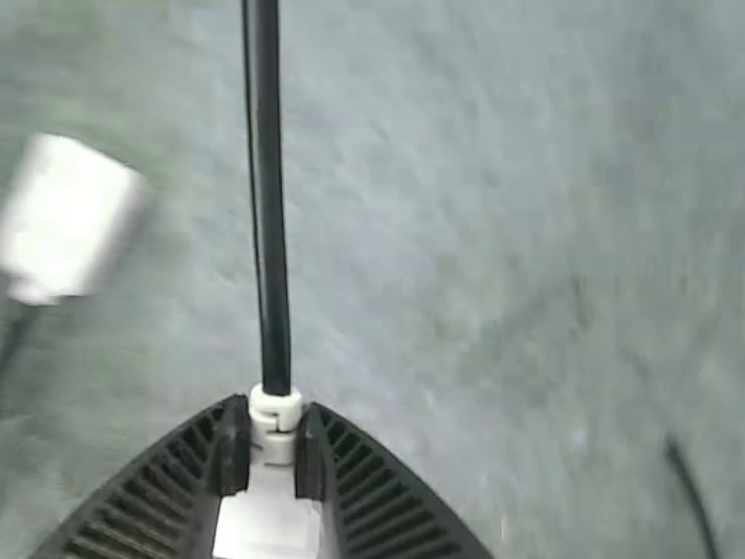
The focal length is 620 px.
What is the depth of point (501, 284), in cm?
23.3
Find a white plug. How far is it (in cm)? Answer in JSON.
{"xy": [71, 202], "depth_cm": 20.6}
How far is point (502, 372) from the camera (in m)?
0.238
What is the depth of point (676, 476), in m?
0.244
